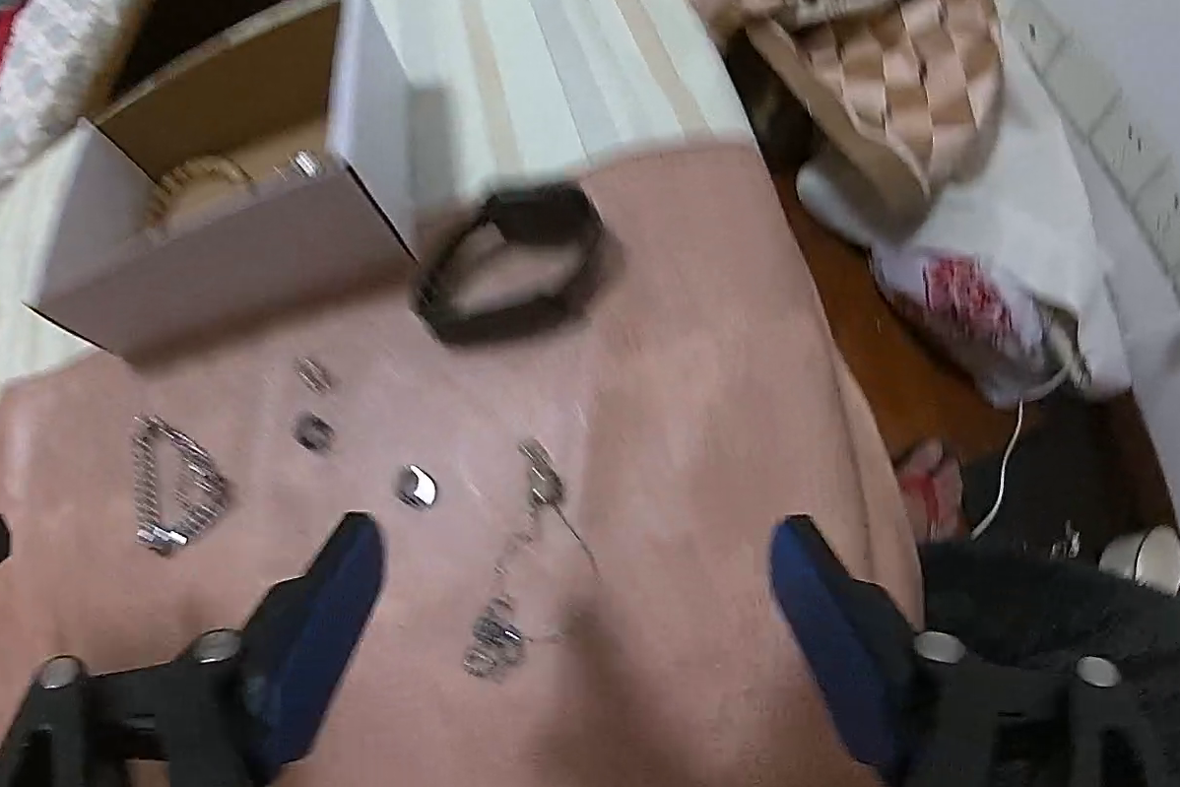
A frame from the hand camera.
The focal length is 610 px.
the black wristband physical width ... 2.7 in
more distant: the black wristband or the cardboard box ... The cardboard box
